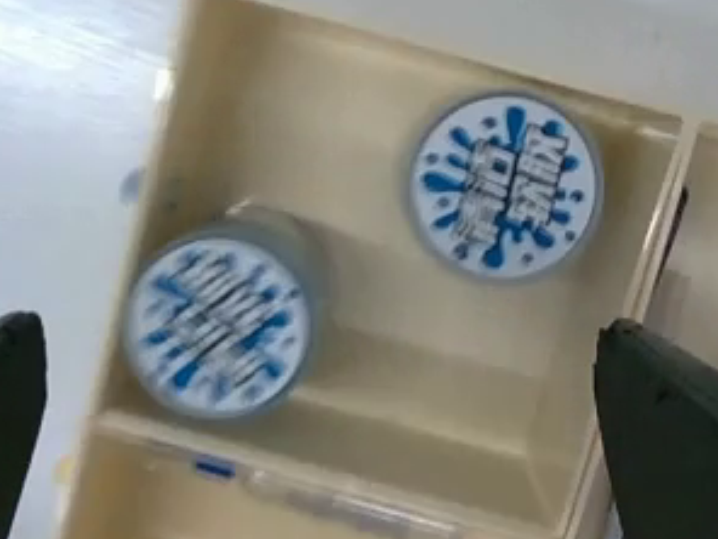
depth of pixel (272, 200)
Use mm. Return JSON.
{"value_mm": 376}
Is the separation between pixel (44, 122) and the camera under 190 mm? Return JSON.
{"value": false}
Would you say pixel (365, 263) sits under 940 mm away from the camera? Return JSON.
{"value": true}
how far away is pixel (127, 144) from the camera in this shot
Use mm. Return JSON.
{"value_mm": 375}
